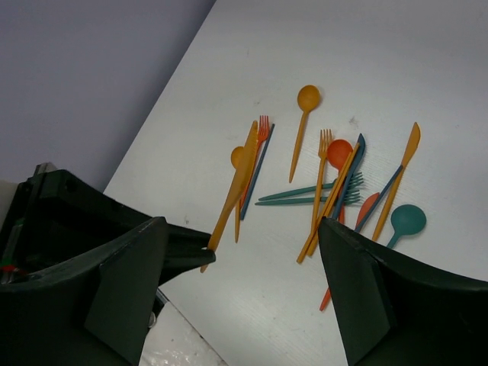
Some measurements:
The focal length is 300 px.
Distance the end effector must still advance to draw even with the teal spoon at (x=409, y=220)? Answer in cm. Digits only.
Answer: 14.3
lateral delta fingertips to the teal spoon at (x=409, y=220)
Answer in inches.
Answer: right 8.8
